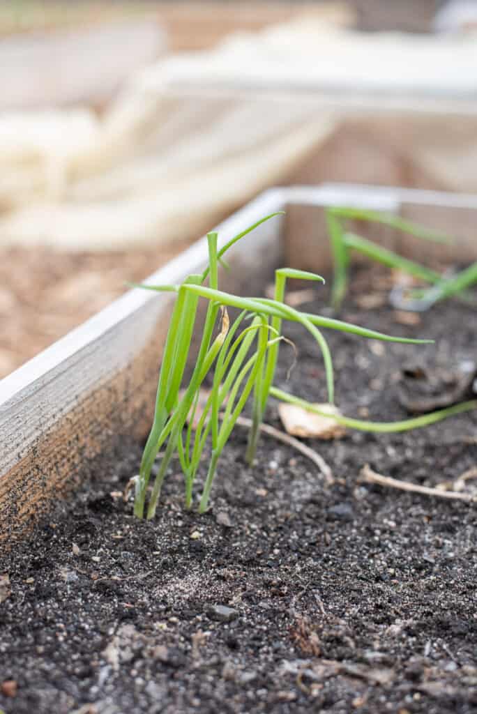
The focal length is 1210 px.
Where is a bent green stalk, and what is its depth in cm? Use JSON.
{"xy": [273, 358], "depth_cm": 69.2}
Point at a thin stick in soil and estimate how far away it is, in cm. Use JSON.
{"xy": [293, 445], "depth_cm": 76.8}
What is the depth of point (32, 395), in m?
0.63
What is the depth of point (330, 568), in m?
0.64
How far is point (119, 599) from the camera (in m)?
0.61
